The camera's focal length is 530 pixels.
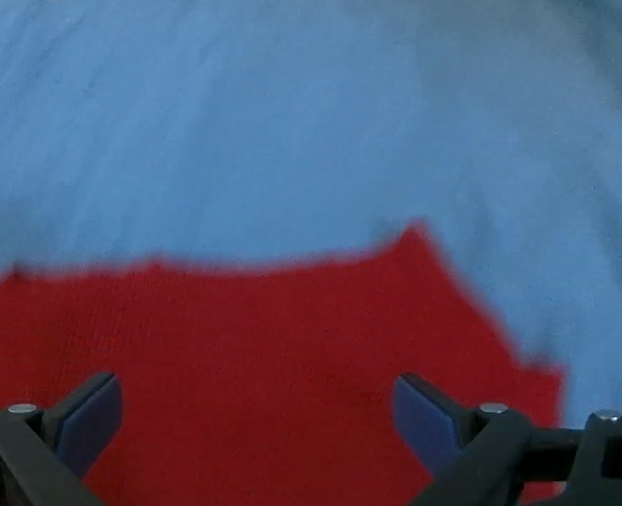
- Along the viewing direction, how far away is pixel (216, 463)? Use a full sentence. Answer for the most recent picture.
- Relative to the camera, pixel (216, 463) sits at a depth of 0.175m.
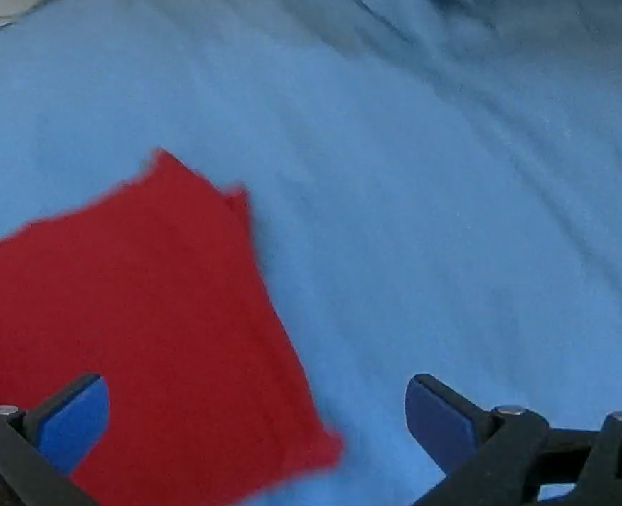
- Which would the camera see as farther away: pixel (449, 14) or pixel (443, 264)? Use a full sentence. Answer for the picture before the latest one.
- Measured from the camera, the farther of pixel (449, 14) and pixel (443, 264) is pixel (449, 14).
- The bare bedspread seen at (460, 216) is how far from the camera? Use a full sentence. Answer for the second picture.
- The range from the camera to the bare bedspread seen at (460, 216) is 0.322m.
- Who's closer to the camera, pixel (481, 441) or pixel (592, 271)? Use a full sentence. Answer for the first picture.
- Between pixel (481, 441) and pixel (592, 271), the one more in the foreground is pixel (481, 441).
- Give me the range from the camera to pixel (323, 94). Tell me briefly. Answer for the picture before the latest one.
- Pixel (323, 94) appears at a camera distance of 0.369m.
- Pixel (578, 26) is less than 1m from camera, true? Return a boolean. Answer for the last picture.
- True
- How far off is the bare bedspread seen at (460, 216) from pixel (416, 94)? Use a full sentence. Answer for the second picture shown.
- Measured point to point, pixel (416, 94) and the bare bedspread seen at (460, 216) are 0.137m apart.
